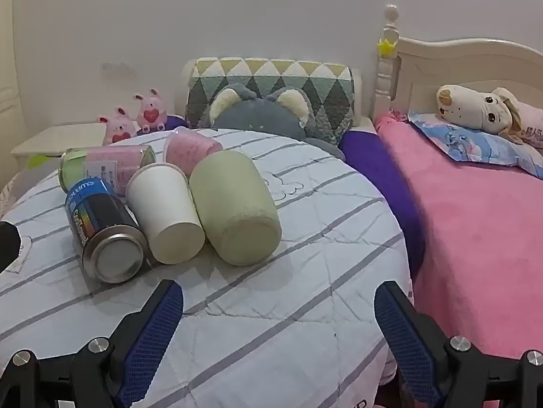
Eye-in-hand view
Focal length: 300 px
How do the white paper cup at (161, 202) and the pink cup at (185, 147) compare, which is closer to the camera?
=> the white paper cup
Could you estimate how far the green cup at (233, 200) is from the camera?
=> 255 millimeters
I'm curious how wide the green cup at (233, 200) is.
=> 68 millimeters
